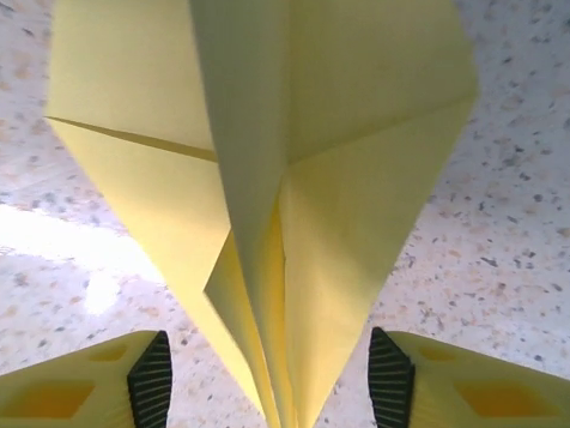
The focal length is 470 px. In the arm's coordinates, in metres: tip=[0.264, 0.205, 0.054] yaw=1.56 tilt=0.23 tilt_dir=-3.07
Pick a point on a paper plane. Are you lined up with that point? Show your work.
Paper plane: at (262, 127)
Where the gripper would land: (272, 298)
Gap right in the image ≈ -0.001 m
Gap up in the image ≈ 0.042 m
Image right, in the arm's axes = (cos(yaw), sin(yaw)) = (cos(1.56), sin(1.56)) = (0.011, 1.000)
Image up, in the arm's axes = (-sin(yaw), cos(yaw)) = (-1.000, 0.011)
Move = gap right × image right + gap up × image up = -0.001 × (0.011, 1.000) + 0.042 × (-1.000, 0.011) = (-0.042, -0.001) m
Goal = tip + move = (0.264, 0.205) + (-0.042, -0.001) = (0.222, 0.204) m
Length of the move = √((-0.042)² + (-0.001)²) = 0.042 m
Lined up (within 0.02 m)? 0.042 ≥ 0.02, so no
